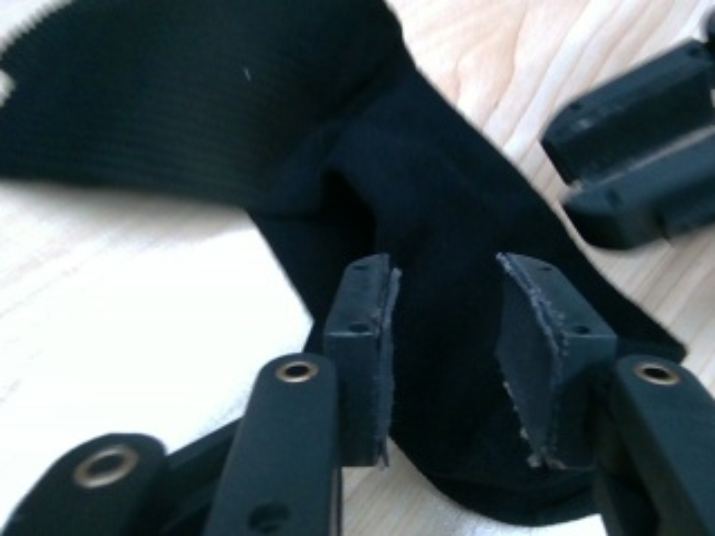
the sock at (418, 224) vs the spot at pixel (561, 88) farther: the spot at pixel (561, 88)
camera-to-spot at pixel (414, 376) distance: 122 mm
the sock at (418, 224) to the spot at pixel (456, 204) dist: 17 mm
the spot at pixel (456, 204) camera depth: 158 mm
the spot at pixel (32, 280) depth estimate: 150 mm
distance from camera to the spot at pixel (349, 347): 74 mm
